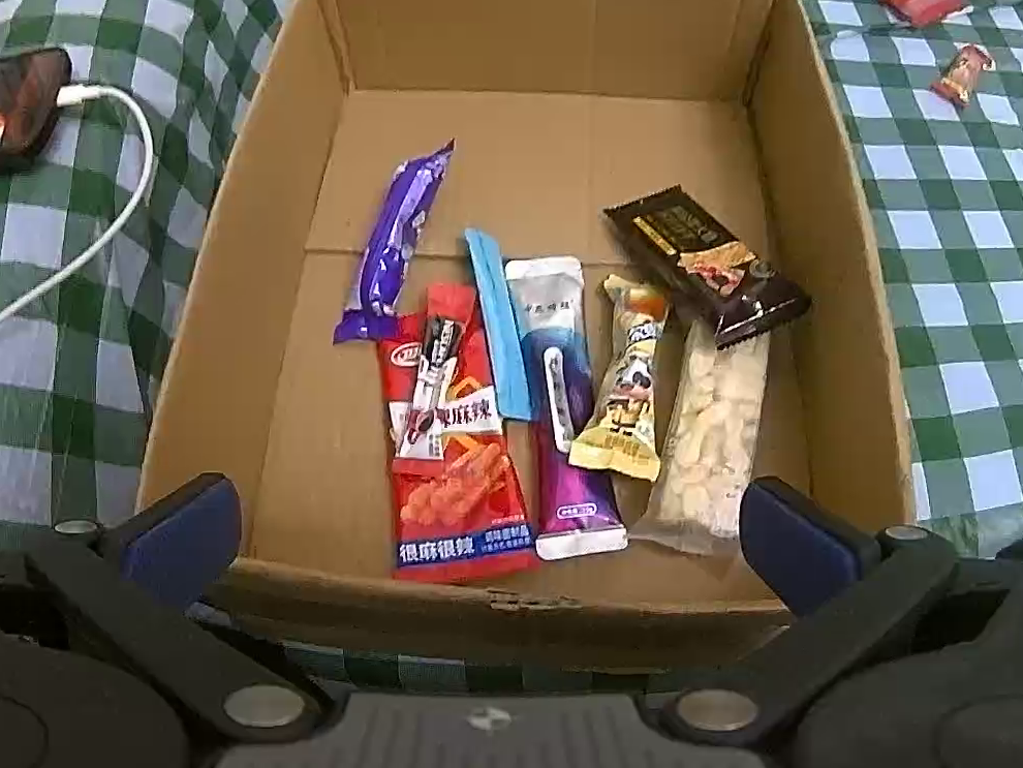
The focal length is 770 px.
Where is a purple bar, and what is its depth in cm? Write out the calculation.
Pixel: (399, 242)
Edges: (361, 341), (427, 155)
Apparent span = √((427 - 361)² + (341 - 155)²) = 197 px
True span ≈ 10.6 cm
Distance = focal length · true span / apparent span = 770 · 10.6 / 197 = 41.4 cm
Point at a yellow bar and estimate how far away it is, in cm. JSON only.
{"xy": [626, 381], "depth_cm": 34.0}
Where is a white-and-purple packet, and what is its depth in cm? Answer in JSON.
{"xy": [564, 402], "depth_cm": 35.8}
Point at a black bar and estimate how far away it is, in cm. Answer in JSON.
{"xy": [709, 263], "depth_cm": 36.7}
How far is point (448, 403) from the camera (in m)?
0.364
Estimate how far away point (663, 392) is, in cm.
36.1
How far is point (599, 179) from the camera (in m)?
0.446
